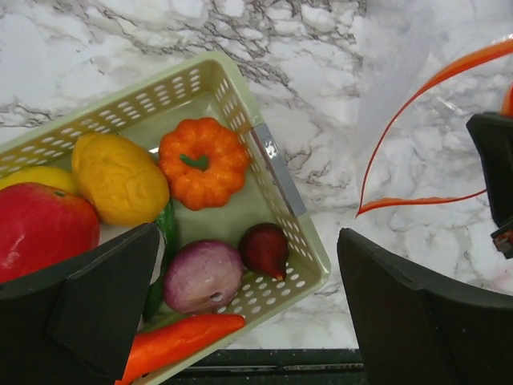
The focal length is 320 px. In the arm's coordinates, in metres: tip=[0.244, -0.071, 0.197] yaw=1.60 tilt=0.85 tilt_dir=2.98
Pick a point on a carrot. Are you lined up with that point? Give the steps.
Carrot: pixel (164, 346)
Where the gripper would land if lowered straight down: (216, 207)
Gap right in the image: about -0.046 m
Gap up in the image: about -0.100 m
Image right, in the arm's axes = (cos(yaw), sin(yaw)) = (cos(1.60), sin(1.60)) = (-0.029, 1.000)
Image up, in the arm's axes = (-sin(yaw), cos(yaw)) = (-1.000, -0.029)
Move = gap right * image right + gap up * image up = -0.046 * (-0.029, 1.000) + (-0.100) * (-1.000, -0.029) = (0.101, -0.043) m
Goal = tip + move = (0.244, -0.071) + (0.101, -0.043) = (0.345, -0.114) m
Distance to move = sqrt(0.101^2 + (-0.043)^2) = 0.110 m
Lined up (within 0.02 m)? 0.110 >= 0.02, so no
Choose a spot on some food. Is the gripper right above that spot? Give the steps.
Food: pixel (203, 160)
Where the gripper would land if lowered straight down: (216, 207)
Gap right in the image: about -0.014 m
Gap up in the image: about 0.043 m
Image right, in the arm's axes = (cos(yaw), sin(yaw)) = (cos(1.60), sin(1.60)) = (-0.029, 1.000)
Image up, in the arm's axes = (-sin(yaw), cos(yaw)) = (-1.000, -0.029)
Move = gap right * image right + gap up * image up = -0.014 * (-0.029, 1.000) + 0.043 * (-1.000, -0.029) = (-0.043, -0.015) m
Goal = tip + move = (0.244, -0.071) + (-0.043, -0.015) = (0.201, -0.086) m
Distance to move = sqrt((-0.043)^2 + (-0.015)^2) = 0.046 m
Lined up (within 0.02 m)? 0.046 >= 0.02, so no
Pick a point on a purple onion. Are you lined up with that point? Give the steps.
Purple onion: pixel (203, 276)
Where the gripper would land if lowered straight down: (216, 207)
Gap right in the image: about -0.016 m
Gap up in the image: about -0.053 m
Image right, in the arm's axes = (cos(yaw), sin(yaw)) = (cos(1.60), sin(1.60)) = (-0.029, 1.000)
Image up, in the arm's axes = (-sin(yaw), cos(yaw)) = (-1.000, -0.029)
Move = gap right * image right + gap up * image up = -0.016 * (-0.029, 1.000) + (-0.053) * (-1.000, -0.029) = (0.053, -0.014) m
Goal = tip + move = (0.244, -0.071) + (0.053, -0.014) = (0.297, -0.085) m
Distance to move = sqrt(0.053^2 + (-0.014)^2) = 0.055 m
Lined up (within 0.02 m)? 0.055 >= 0.02, so no
